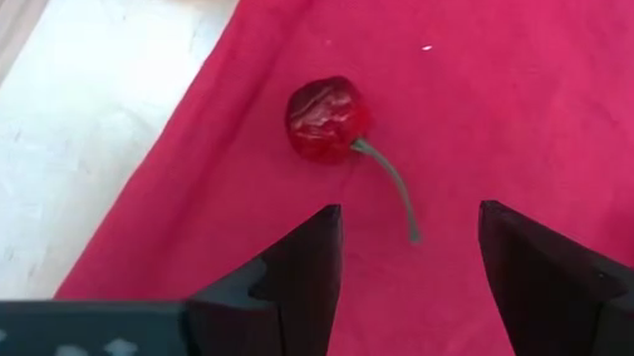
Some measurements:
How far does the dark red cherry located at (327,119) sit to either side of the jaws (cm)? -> 2.2 to the left
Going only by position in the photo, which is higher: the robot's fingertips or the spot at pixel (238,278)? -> the robot's fingertips
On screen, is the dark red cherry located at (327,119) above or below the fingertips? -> above
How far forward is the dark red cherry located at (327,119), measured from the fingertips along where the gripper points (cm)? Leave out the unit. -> 0.9
